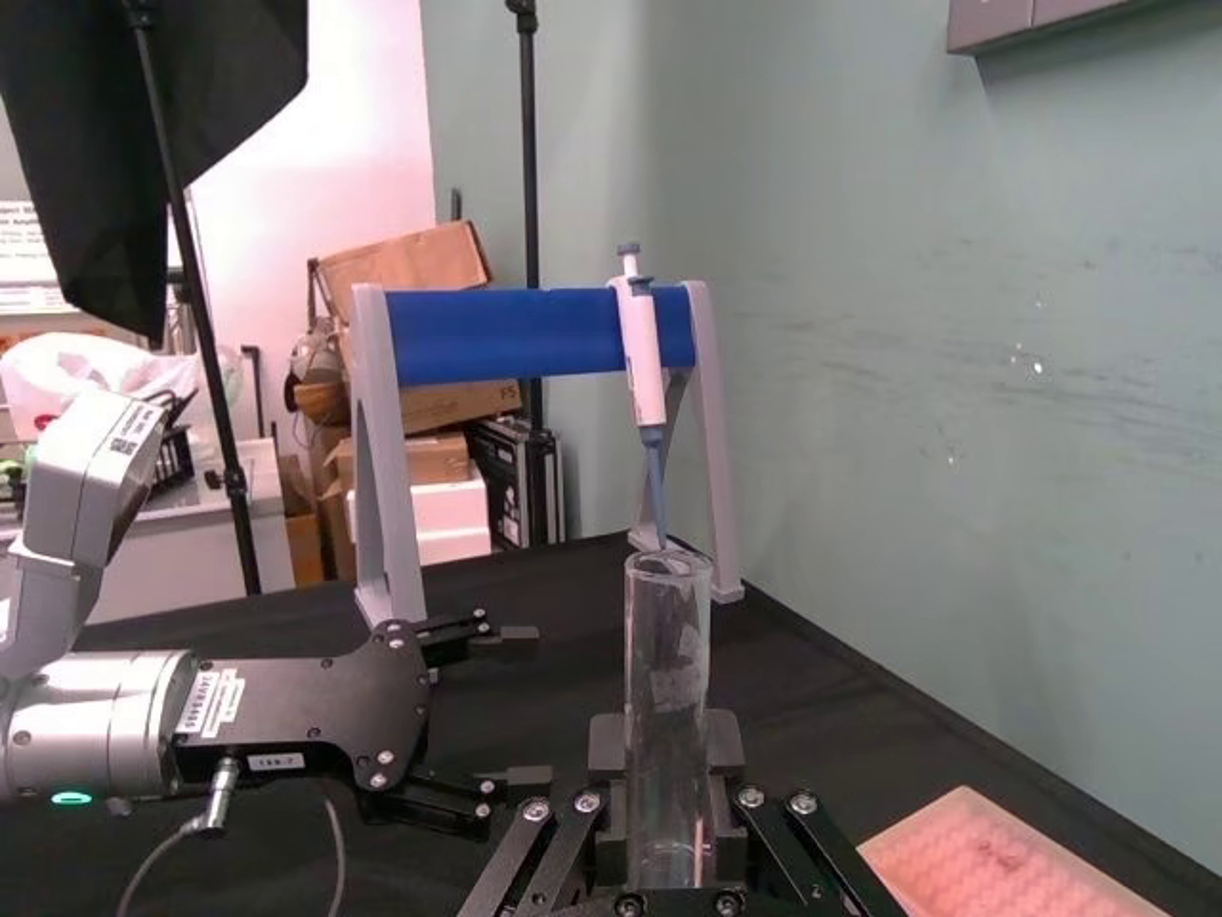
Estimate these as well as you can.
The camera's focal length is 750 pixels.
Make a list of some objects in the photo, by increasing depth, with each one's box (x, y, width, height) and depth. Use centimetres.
1. pink pipette tip box: [859, 787, 310, 130]; 31.9 cm
2. white pipette: [609, 243, 57, 307]; 59.3 cm
3. blue and gray pipette stand: [346, 246, 397, 377]; 64.1 cm
4. black softbox light: [0, 0, 307, 342]; 87.3 cm
5. black light stand: [506, 0, 38, 432]; 98.3 cm
6. white plastic bag: [0, 332, 241, 109]; 115.6 cm
7. black box: [466, 416, 99, 134]; 164.8 cm
8. white box: [346, 462, 145, 103]; 170.2 cm
9. cardboard box: [319, 222, 202, 212]; 170.6 cm
10. cardboard box: [327, 432, 143, 57]; 173.9 cm
11. cardboard box: [317, 480, 40, 103]; 182.8 cm
12. cardboard box: [286, 514, 39, 74]; 197.8 cm
13. cardboard box: [277, 455, 36, 63]; 218.0 cm

